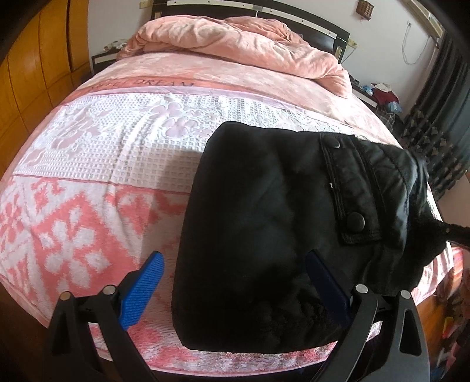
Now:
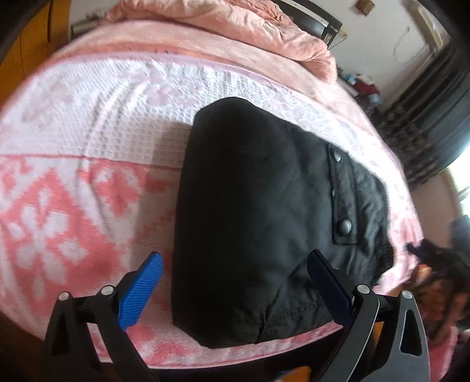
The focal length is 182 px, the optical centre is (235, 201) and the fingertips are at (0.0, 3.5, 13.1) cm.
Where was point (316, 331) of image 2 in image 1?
[326, 350]
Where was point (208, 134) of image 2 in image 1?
[212, 158]
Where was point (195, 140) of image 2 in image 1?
[202, 164]
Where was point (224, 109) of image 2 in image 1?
[225, 132]
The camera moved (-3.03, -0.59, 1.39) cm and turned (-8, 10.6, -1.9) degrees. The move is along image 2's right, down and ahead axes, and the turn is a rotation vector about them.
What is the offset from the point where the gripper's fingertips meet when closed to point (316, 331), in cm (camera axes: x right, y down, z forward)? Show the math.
In image 1: (326, 350)
Lens distortion: too large to triangulate
Depth ≈ 17.0 cm
Right of the camera ≈ 10.3 cm
Down from the camera ≈ 16.7 cm
Offset = (right, down, depth) - fingertips = (10.3, 16.7, 17.0) - (0.0, 3.5, 13.1) = (10.3, 13.2, 3.9) cm
Between the fingers? no
